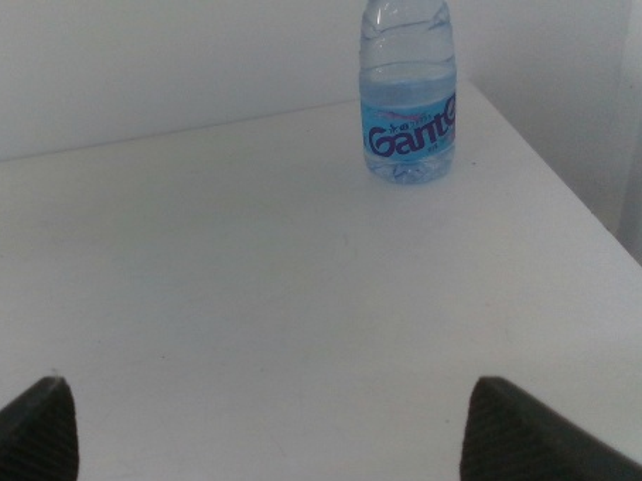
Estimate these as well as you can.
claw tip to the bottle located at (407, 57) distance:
35.5 cm
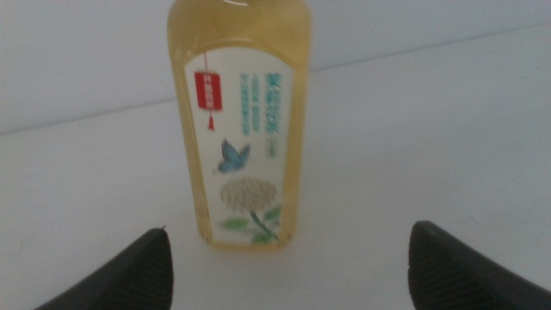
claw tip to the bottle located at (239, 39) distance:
8.6 cm
